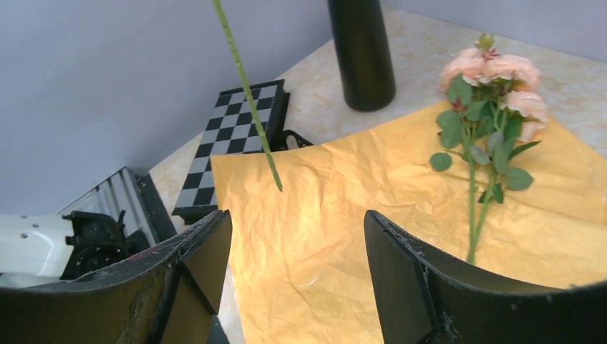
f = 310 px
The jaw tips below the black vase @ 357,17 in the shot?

yes

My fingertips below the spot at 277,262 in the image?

no

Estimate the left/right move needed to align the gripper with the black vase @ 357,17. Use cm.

8.3 right

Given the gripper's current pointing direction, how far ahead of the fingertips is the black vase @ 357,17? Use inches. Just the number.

14.9

